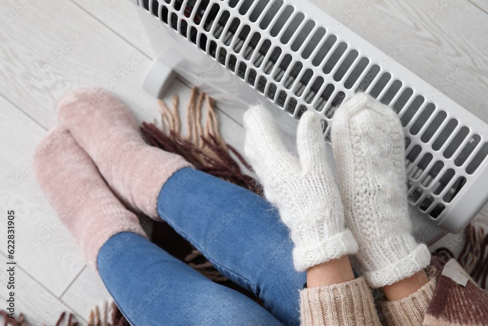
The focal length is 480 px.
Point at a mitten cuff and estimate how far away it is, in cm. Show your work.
Pixel: (400, 268)
Edge pixels: (368, 283), (430, 253)
Size in pixels = √((430 − 368)² + (283 − 253)²) = 69 px
Physical size ≈ 8.4 cm
Depth = focal length × physical size ÷ size in pixels = 480 × 8.4 ÷ 69 = 58.4 cm
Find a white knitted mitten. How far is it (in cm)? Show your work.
Pixel: (375, 190)
Edge pixels: (356, 95), (394, 281)
Size in pixels = √((394 − 356)² + (281 − 95)²) = 190 px
Physical size ≈ 23.8 cm
Depth = focal length × physical size ÷ size in pixels = 480 × 23.8 ÷ 190 = 60.1 cm
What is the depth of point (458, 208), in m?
0.588
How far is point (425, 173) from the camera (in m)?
0.592
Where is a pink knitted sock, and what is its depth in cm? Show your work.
Pixel: (80, 194)
Edge pixels: (44, 136), (108, 239)
Size in pixels = √((108 − 44)² + (239 − 136)²) = 121 px
Physical size ≈ 21.4 cm
Depth = focal length × physical size ÷ size in pixels = 480 × 21.4 ÷ 121 = 84.9 cm
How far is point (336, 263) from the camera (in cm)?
58.5
